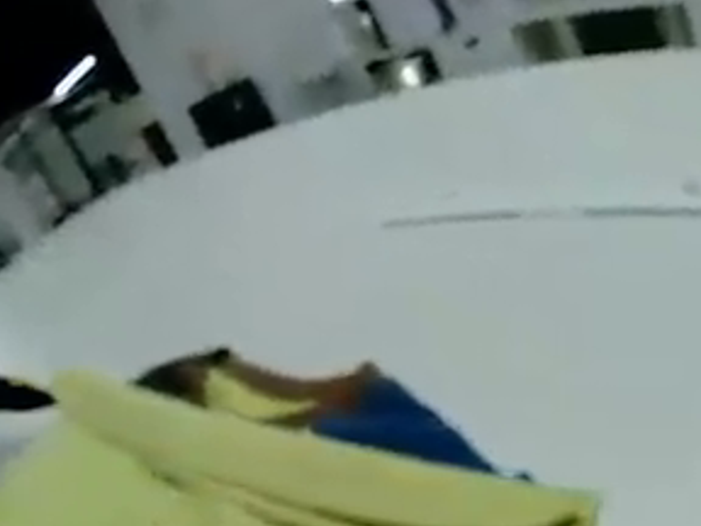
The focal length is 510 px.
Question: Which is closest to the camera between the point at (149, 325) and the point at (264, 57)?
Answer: the point at (149, 325)

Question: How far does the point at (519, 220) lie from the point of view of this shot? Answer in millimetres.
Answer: roughly 358 mm

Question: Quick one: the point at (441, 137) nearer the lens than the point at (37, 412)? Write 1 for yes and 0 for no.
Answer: 0

